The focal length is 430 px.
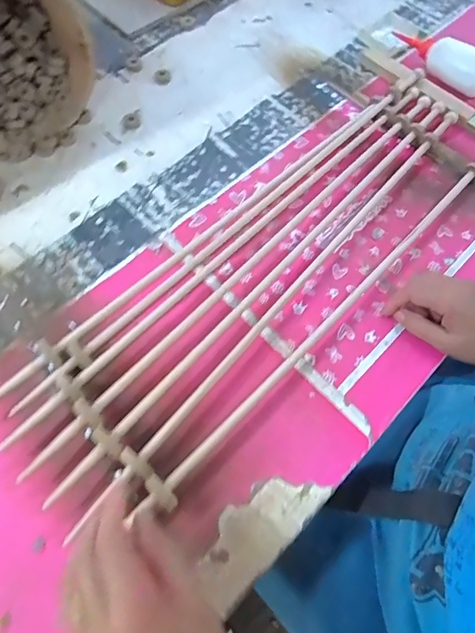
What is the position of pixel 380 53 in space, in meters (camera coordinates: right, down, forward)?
(0.237, -0.436, 0.652)

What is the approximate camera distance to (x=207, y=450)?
44.8 centimetres

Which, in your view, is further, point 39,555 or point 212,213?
point 212,213

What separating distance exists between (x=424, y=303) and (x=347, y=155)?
0.263 metres

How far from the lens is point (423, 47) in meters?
0.633

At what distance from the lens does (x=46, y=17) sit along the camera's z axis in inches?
23.25

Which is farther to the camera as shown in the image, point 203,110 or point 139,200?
point 203,110

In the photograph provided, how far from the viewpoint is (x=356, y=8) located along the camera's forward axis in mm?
709

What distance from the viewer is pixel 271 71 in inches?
26.44

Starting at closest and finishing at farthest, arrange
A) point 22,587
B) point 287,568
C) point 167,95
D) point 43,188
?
point 22,587 → point 287,568 → point 43,188 → point 167,95

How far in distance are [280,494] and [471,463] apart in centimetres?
17.7

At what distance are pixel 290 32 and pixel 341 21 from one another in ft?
0.315

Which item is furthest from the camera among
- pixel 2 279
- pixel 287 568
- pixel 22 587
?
pixel 2 279

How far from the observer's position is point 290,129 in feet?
2.013

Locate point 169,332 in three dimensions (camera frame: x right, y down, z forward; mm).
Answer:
(-78, 16, 514)

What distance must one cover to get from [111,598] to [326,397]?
0.254m

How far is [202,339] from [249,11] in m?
0.606

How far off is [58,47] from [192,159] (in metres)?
0.262

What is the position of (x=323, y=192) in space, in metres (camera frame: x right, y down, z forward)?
(0.118, -0.169, 0.555)

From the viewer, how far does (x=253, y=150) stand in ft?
1.971

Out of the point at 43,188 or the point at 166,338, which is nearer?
the point at 166,338

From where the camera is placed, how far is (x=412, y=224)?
0.537 m

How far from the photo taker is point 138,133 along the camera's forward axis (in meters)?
0.625
